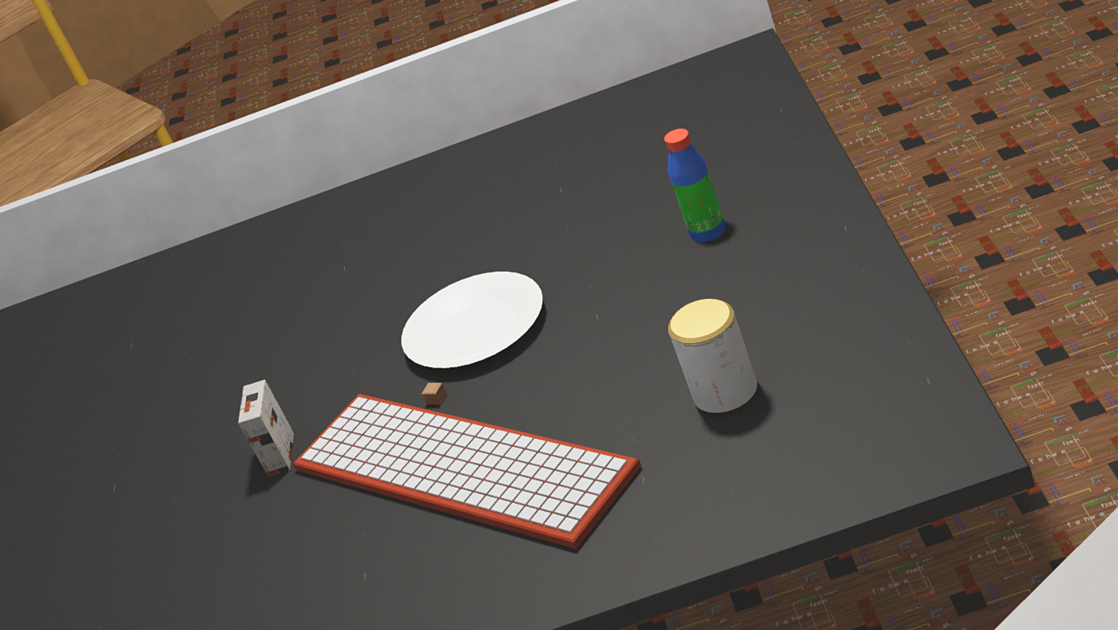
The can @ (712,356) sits 6.1 feet from the camera.
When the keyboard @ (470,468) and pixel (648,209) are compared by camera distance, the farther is pixel (648,209).
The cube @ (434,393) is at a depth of 6.9 feet.
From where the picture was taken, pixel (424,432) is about 6.7 feet away.
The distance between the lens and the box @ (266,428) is 6.8 feet.
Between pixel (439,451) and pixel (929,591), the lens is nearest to pixel (439,451).
